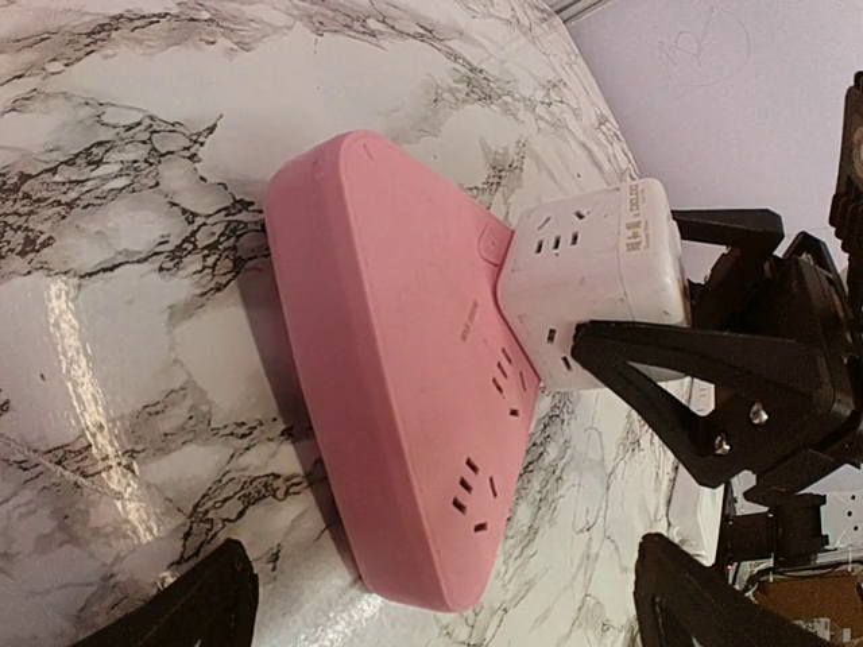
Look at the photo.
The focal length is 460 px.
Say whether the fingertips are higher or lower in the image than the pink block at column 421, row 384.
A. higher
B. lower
B
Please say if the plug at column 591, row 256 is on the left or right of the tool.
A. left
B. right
B
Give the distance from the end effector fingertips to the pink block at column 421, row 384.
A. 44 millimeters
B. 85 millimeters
A
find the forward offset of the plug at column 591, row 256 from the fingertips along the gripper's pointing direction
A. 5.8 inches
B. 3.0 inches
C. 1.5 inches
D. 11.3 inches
B
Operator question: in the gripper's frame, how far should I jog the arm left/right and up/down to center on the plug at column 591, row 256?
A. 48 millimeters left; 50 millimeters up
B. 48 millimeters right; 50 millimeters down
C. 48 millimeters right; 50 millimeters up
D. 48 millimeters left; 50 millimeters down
C
